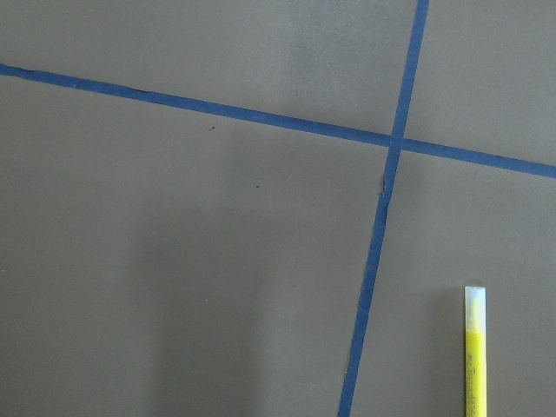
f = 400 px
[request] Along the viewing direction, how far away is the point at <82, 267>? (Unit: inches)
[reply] about 13.9 in
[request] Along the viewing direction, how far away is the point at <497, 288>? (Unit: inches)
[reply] about 13.4 in
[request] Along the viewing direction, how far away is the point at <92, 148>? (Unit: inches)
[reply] about 14.0 in
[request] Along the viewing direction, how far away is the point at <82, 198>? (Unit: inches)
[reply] about 14.0 in
